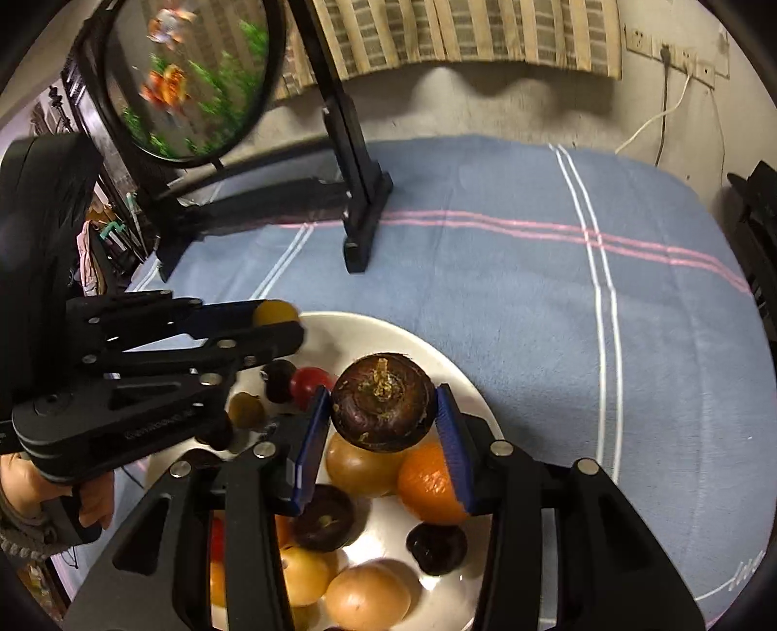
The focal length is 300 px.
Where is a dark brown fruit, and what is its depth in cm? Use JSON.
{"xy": [384, 399], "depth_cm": 11.0}
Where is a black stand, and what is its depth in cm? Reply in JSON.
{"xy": [357, 198], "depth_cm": 26.7}
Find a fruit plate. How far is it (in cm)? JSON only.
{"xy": [335, 338], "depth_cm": 20.4}
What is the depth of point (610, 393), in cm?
14.4
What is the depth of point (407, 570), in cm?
12.2
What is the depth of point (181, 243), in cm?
40.0
